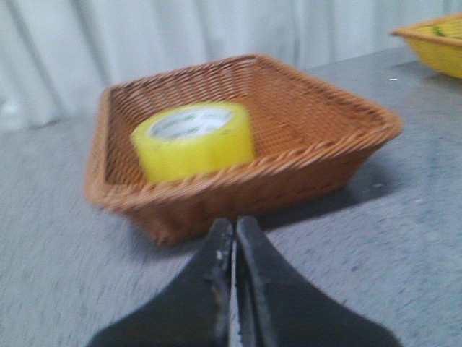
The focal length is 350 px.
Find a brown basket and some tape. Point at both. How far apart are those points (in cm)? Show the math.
Brown basket: pixel (316, 131), depth ≈ 36.4 cm
Tape: pixel (203, 137), depth ≈ 30.5 cm
Difference across the image ≈ 11.2 cm
Depth difference = 36.4 - 30.5 = 5.9 cm
Total distance = sqrt(difference across the image^2 + depth difference^2) = sqrt(11.2^2 + 5.9^2) = 12.7 cm
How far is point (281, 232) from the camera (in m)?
0.28
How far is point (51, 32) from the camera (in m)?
0.56
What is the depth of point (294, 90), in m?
0.41
